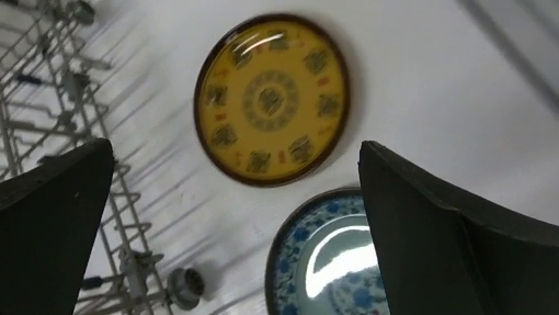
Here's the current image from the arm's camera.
Question: What distance lies between the small yellow-brown plate located at x=271, y=91 and the tips of the gripper? [inches]
Answer: Approx. 9.3 inches

Question: How far to go forward till I'm level with the blue-flowered plate located at x=324, y=290? [inches]
Answer: Approx. 0.6 inches

Question: Is the blue-flowered plate located at x=324, y=290 right of the gripper or left of it?
Answer: Right

